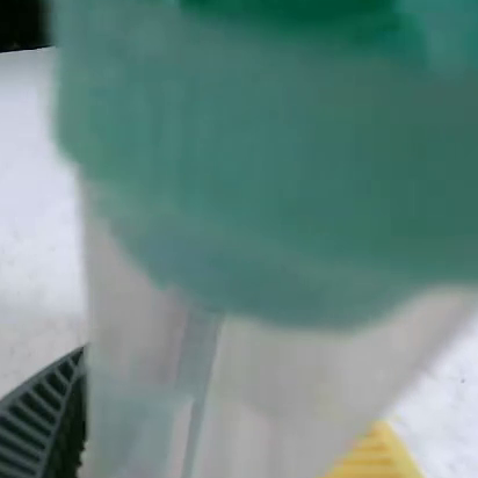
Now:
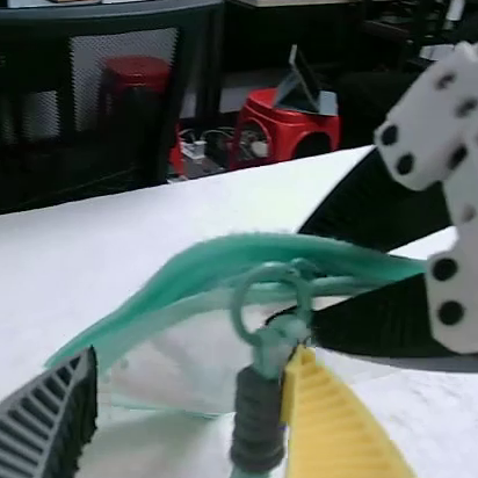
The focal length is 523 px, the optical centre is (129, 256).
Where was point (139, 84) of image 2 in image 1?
out of view
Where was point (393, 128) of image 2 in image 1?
moved
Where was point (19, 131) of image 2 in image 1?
out of view
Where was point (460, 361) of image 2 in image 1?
on the gripper
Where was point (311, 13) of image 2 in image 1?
out of view
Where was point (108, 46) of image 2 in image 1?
out of view
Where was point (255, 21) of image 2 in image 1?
out of view
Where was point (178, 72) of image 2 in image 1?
out of view
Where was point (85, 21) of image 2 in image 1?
out of view
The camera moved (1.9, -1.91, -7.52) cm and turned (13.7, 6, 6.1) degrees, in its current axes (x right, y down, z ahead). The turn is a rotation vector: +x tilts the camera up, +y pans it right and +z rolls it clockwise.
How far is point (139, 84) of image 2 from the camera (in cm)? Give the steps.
Same point in image 1: out of view, so can't triangulate
Estimated depth ≈ 64.7 cm
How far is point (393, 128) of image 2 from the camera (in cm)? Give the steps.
Same point in image 1: it moved, so can't triangulate
Estimated depth ≈ 13.7 cm
